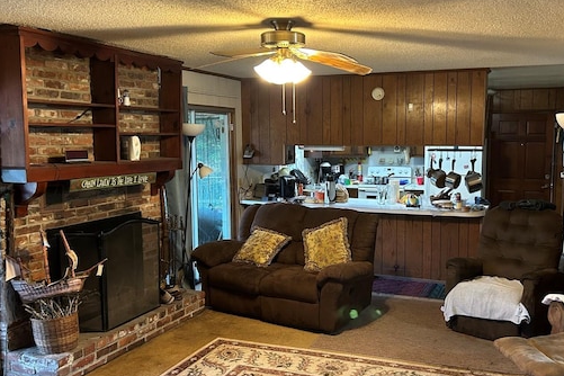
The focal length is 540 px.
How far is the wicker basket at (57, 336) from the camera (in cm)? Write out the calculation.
Edges: (33, 337), (79, 331)
Physical size ≈ 30.2 cm
Size in pixels = √((79 − 33)² + (337 − 331)²) = 46 px
Distance from the camera = focal length × physical size / size in pixels = 540 × 30.2 / 46 = 354.5 cm
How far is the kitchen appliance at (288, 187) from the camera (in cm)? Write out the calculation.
Edges: (287, 175), (287, 200)
Physical size ≈ 30.0 cm
Size in pixels = 200 − 175 = 25 px
Distance from the camera = focal length × physical size / size in pixels = 540 × 30.0 / 25 = 648.0 cm
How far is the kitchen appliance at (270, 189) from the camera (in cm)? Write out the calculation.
Edges: (271, 178), (271, 200)
Physical size ≈ 26.9 cm
Size in pixels = 200 − 178 = 22 px
Distance from the camera = focal length × physical size / size in pixels = 540 × 26.9 / 22 = 660.3 cm
